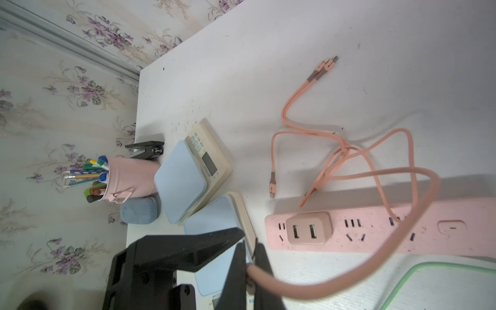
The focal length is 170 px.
The pink power strip located at column 455, row 229 lies at roughly 0.159m from the camera.
For the electronic scale located at column 195, row 169, the width is 0.179m.
